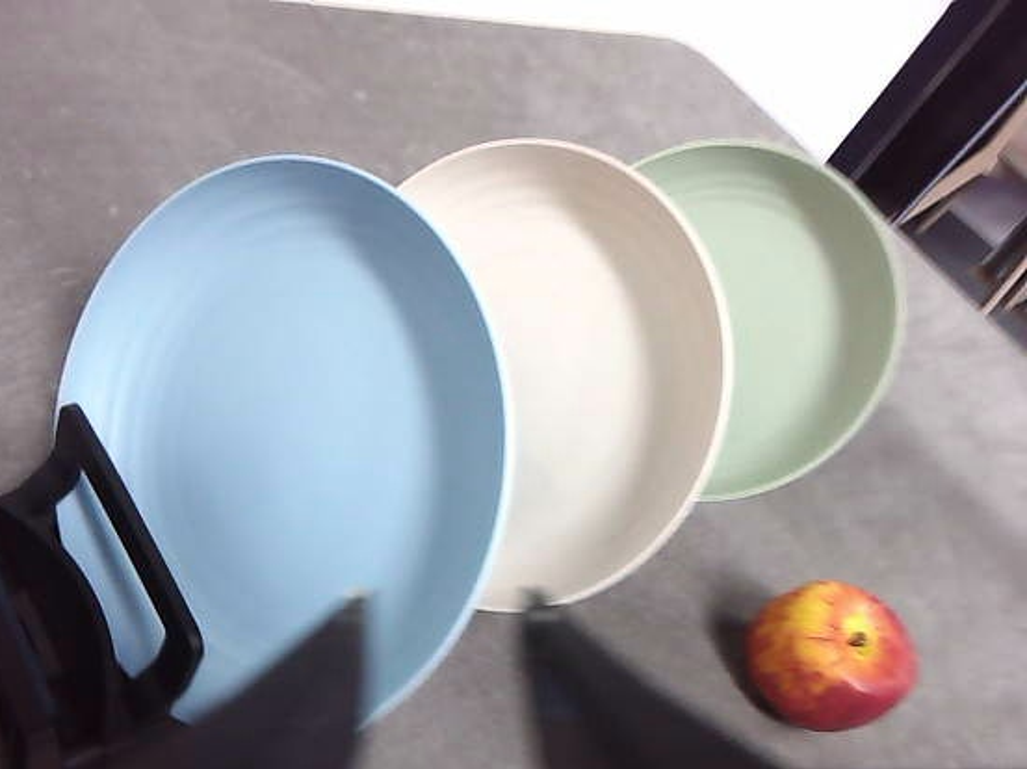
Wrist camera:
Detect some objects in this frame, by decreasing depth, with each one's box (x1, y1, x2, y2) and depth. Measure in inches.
- green plate: [635, 141, 904, 500], 18.1 in
- red yellow apple: [747, 580, 917, 730], 16.1 in
- beige plate: [401, 139, 732, 611], 14.1 in
- blue plate: [58, 156, 509, 721], 12.1 in

